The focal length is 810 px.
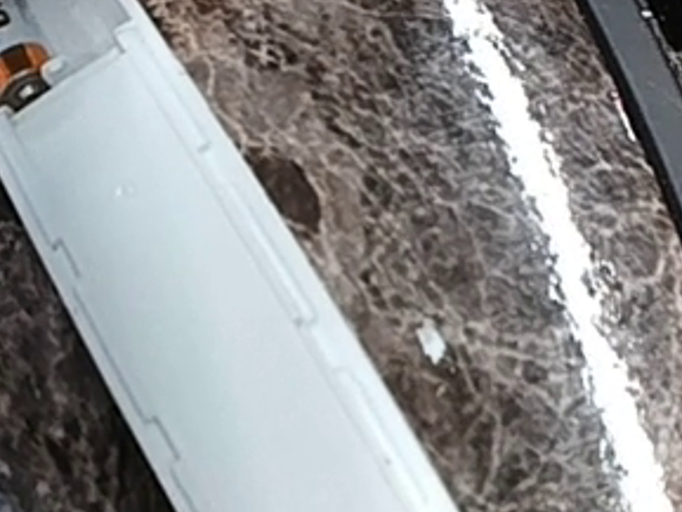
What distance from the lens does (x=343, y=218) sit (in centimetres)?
12.1

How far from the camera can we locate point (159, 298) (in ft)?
0.32

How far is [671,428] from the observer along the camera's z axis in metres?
0.11

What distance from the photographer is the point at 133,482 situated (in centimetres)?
11.4

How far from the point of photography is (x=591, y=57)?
4.90 inches

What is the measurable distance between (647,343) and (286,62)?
70 millimetres

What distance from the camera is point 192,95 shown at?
10.3 cm

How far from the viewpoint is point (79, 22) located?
10.7 cm

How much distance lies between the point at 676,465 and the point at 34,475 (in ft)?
0.32

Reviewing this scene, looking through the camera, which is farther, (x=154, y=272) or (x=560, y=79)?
(x=560, y=79)

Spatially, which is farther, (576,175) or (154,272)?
(576,175)

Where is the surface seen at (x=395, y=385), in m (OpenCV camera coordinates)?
(0.008, 0.018, 0.115)

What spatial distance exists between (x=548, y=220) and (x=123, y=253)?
0.06 meters

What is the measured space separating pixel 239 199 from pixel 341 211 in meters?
0.03

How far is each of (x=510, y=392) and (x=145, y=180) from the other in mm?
58

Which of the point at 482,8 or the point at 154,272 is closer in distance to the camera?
the point at 154,272

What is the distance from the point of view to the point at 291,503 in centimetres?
9.0

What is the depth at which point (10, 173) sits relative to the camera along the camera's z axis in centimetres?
10.2

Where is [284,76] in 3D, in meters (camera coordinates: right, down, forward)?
(-0.009, -0.029, 0.127)

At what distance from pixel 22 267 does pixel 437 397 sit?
68mm

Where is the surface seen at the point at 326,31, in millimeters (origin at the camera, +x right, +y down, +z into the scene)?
(-2, -36, 128)
